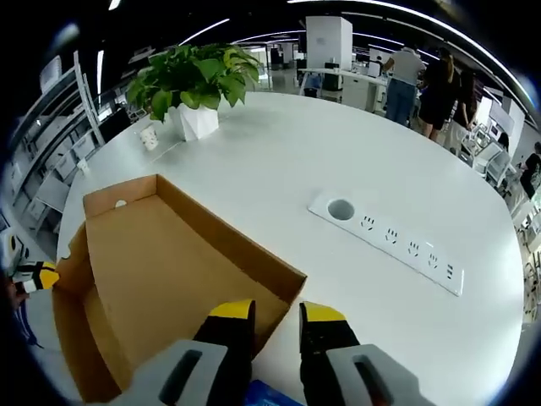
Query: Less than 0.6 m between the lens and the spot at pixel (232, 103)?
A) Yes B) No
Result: A)
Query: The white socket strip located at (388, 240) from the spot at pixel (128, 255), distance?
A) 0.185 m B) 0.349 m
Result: B)
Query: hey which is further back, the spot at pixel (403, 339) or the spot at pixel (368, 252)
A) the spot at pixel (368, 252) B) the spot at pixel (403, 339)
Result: A)
